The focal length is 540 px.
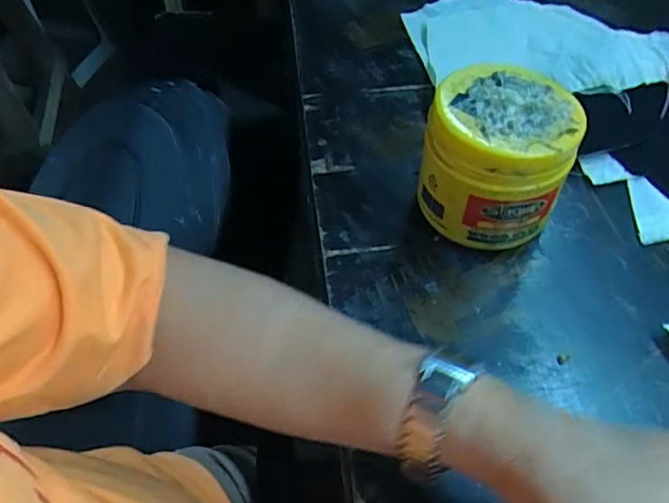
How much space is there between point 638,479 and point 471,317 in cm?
17.3

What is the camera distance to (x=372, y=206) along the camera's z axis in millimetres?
403

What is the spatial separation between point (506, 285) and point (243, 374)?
194mm

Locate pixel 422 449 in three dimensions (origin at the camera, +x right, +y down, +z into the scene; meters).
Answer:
(0.037, 0.084, 0.229)

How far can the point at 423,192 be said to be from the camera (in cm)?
37.1

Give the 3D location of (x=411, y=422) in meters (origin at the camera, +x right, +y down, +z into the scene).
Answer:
(0.032, 0.072, 0.227)

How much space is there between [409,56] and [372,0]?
10.7 cm

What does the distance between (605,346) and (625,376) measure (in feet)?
0.07

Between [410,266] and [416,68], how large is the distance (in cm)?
21.2

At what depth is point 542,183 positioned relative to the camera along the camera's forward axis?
32.2 centimetres

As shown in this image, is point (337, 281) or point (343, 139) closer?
point (337, 281)

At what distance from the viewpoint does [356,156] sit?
438 millimetres

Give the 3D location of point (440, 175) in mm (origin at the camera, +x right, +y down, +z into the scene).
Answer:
(67, -48, 344)

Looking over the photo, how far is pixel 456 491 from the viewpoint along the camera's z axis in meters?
0.28

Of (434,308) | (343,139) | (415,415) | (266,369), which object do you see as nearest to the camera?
(415,415)

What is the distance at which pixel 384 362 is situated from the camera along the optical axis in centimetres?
24.1

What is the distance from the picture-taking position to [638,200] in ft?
1.31

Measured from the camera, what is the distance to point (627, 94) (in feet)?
1.46

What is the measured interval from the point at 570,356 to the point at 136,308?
25.4 cm

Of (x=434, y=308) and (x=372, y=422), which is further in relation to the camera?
(x=434, y=308)

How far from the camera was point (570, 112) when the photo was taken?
322 millimetres

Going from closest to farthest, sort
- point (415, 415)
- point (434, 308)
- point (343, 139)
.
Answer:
1. point (415, 415)
2. point (434, 308)
3. point (343, 139)
